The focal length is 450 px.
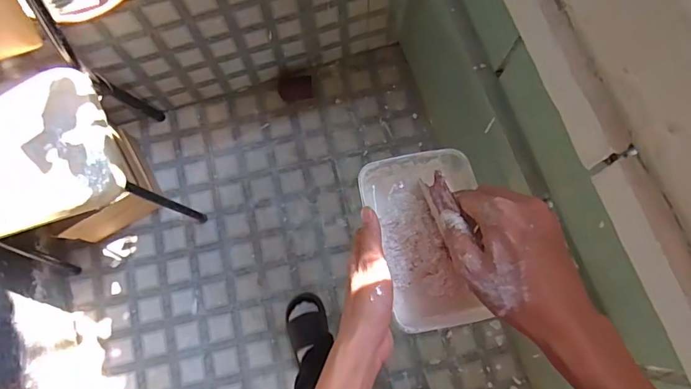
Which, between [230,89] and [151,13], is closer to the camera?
[151,13]

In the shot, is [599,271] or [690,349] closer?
[690,349]

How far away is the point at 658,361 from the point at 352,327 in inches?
26.82

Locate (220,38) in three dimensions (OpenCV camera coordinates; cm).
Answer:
(-34.6, -43.3, 125.9)

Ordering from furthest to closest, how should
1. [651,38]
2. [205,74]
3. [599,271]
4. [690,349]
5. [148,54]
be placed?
[205,74]
[148,54]
[599,271]
[690,349]
[651,38]

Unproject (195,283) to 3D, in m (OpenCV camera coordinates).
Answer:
(-0.466, 0.275, 1.410)

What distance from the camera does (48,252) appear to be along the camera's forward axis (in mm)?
1347

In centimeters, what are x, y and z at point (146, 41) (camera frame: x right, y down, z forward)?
(-52.9, -40.5, 120.5)

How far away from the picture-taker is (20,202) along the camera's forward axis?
0.961 m

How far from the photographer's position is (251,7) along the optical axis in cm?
118.1

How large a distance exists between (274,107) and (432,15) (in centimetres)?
64.4

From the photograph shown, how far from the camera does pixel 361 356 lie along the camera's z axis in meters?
0.374

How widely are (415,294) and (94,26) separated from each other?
40.96 inches

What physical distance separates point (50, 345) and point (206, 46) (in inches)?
37.26

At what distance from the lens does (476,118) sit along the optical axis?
104.5cm

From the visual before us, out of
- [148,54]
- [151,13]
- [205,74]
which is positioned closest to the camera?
[151,13]

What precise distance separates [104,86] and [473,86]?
0.946 metres

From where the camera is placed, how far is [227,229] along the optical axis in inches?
57.17

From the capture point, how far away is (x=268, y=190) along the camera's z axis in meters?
1.469

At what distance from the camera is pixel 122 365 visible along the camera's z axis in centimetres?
134.6

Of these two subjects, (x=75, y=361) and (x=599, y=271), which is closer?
(x=599, y=271)

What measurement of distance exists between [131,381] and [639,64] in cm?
144.6

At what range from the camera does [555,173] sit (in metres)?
0.878
